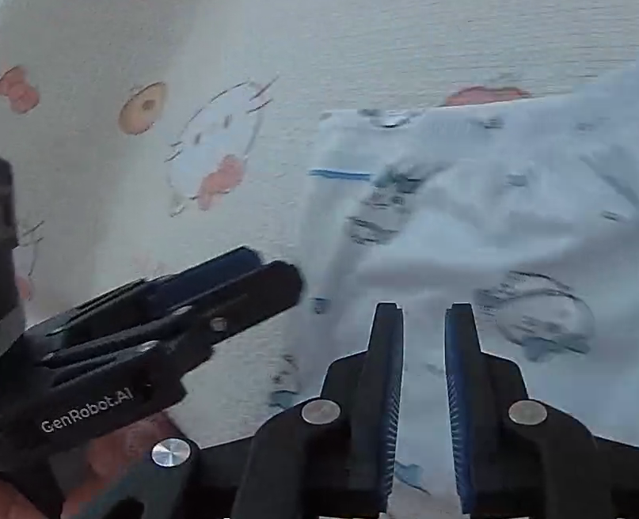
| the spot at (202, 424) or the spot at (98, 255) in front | the spot at (202, 424) |
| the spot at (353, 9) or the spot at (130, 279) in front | the spot at (353, 9) |
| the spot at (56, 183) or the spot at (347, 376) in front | the spot at (347, 376) |
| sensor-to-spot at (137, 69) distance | 49.9 centimetres |
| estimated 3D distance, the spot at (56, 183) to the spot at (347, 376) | 49.9 centimetres |
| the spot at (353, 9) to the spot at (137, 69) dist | 29.8 centimetres |
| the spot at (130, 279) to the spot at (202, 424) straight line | 19.6 centimetres |
